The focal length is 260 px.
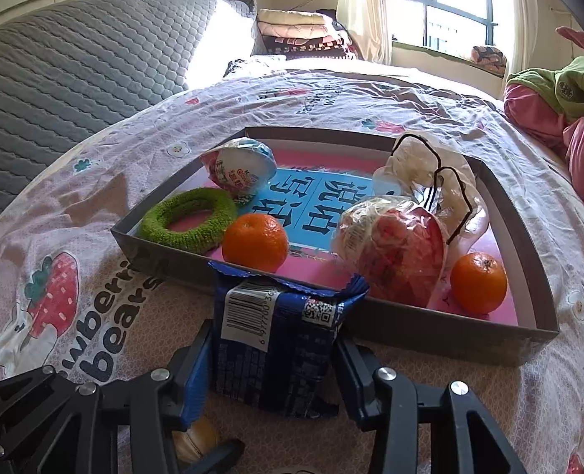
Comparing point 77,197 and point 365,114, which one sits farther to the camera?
point 365,114

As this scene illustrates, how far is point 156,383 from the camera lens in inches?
2.46

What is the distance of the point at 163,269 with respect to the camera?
0.154 meters

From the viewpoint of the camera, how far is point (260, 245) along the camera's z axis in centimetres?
13.9

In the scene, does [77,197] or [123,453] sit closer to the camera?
[123,453]

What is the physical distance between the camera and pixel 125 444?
7.8 centimetres

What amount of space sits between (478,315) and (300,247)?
126mm

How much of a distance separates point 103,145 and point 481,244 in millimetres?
630

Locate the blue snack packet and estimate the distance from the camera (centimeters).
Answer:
[277,342], 9.0 centimeters

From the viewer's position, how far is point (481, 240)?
16.7 centimetres

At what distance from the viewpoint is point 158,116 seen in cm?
50.8

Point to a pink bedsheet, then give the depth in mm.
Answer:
(80, 200), 264 mm

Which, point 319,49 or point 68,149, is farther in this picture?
point 319,49

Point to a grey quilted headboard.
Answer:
(51, 75)

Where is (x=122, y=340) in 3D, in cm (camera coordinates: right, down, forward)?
(-10.5, 6.3, 12.4)

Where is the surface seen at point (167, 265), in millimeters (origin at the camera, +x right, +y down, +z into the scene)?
(-79, 17, 148)

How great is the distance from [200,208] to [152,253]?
0.069 m

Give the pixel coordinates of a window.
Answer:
[440, 8]

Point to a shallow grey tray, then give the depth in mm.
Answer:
(435, 330), 100 mm

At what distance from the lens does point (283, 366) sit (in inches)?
3.50

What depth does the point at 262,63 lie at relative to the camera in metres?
0.852

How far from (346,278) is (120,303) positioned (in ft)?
0.500
